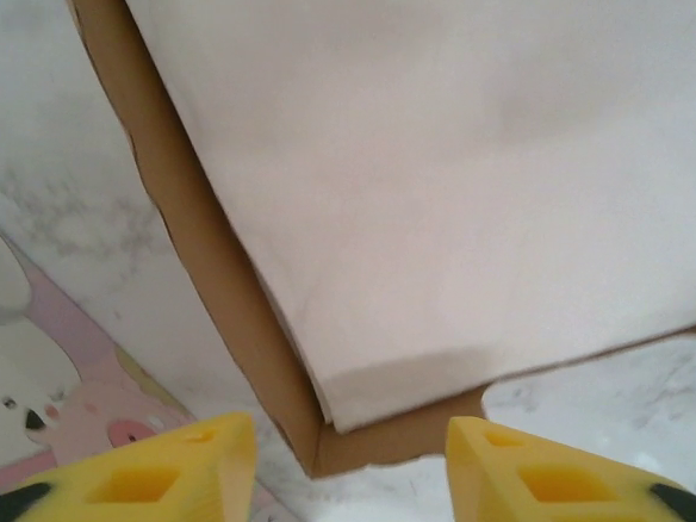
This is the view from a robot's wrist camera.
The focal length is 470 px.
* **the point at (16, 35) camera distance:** 17cm
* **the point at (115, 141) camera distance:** 18cm
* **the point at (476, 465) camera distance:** 7cm
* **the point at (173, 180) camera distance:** 14cm
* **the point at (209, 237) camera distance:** 15cm
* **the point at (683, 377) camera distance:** 19cm
